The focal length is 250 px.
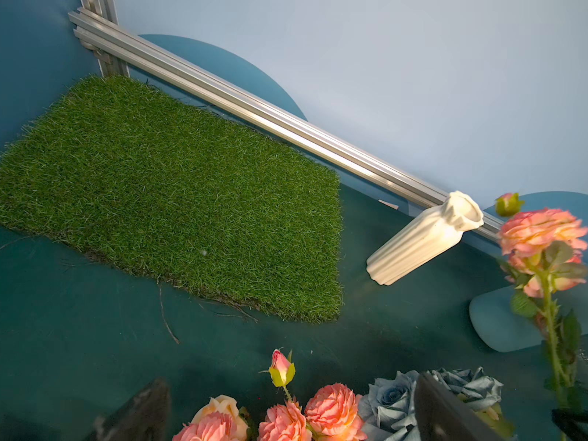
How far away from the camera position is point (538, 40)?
0.328m

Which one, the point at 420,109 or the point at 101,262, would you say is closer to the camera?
the point at 101,262

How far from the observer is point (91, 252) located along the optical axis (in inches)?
11.75

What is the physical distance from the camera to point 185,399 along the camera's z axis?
0.255 metres

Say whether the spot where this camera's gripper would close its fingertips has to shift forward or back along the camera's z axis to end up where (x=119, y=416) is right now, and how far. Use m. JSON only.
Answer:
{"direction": "back", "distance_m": 0.021}

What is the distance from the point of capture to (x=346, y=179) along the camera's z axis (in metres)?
0.513

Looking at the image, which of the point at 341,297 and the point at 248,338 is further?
the point at 341,297

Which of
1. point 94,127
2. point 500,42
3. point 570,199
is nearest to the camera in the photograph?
point 500,42

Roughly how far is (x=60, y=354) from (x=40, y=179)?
0.212 meters

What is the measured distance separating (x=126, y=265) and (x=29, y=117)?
262 millimetres

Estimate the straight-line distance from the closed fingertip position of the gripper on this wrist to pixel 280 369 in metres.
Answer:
0.186

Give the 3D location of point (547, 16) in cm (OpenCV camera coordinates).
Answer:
(29.7, -22.3, 31.2)

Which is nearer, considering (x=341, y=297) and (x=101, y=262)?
(x=101, y=262)

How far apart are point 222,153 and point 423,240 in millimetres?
340

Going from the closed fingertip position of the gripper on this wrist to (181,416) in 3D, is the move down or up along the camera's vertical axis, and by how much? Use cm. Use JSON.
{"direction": "down", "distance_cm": 13.8}

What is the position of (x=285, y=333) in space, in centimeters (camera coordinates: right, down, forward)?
(-1.2, 14.5, 32.6)

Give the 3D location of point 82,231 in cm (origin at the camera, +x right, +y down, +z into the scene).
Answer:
(-26.2, 1.3, 30.2)

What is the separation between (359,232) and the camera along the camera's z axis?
0.463 meters

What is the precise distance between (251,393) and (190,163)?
0.326 m

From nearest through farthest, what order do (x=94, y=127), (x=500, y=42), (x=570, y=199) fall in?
(x=500, y=42)
(x=94, y=127)
(x=570, y=199)

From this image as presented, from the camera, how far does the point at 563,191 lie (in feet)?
1.467

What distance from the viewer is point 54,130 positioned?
360 millimetres

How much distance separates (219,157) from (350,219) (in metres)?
0.259

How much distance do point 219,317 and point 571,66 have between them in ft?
1.784

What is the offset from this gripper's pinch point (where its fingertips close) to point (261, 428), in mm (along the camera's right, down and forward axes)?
(-31, 134, 137)

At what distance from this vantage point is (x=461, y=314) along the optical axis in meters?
0.443

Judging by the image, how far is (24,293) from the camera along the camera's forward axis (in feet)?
0.848
